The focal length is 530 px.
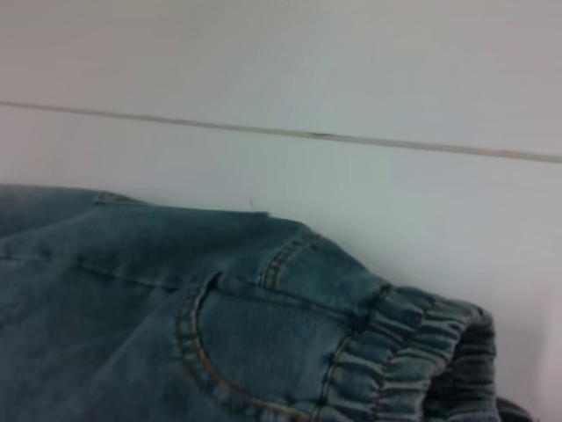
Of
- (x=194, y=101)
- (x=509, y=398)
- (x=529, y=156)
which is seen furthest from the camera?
(x=194, y=101)

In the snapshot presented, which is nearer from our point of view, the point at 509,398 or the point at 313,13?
the point at 509,398

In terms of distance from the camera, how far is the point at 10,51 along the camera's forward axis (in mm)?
495

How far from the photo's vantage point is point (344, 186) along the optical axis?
0.326 m

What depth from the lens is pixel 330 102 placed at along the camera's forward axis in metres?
0.365

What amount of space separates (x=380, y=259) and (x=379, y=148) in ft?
0.259

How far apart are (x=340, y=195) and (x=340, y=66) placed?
4.33 inches

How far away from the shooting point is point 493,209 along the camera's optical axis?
293 mm

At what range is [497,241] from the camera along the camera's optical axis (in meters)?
0.283

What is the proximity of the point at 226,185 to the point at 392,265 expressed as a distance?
0.405ft

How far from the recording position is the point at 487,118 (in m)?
0.328

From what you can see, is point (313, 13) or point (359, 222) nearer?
point (359, 222)

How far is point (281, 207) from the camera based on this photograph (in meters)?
0.329

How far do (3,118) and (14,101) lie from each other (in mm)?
18

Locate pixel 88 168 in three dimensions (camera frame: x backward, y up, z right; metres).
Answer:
(-0.392, 0.032, -0.145)

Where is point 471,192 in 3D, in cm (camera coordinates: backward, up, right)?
(-30.3, 1.1, 10.4)

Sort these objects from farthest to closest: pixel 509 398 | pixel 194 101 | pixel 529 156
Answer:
pixel 194 101, pixel 529 156, pixel 509 398

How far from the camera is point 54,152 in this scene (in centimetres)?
41.0

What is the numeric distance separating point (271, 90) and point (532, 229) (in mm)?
199

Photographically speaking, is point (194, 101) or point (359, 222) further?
point (194, 101)

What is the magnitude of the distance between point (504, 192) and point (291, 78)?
170mm

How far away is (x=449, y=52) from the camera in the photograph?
1.195 feet

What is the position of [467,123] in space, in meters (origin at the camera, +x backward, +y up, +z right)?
(-0.330, 0.055, 0.111)
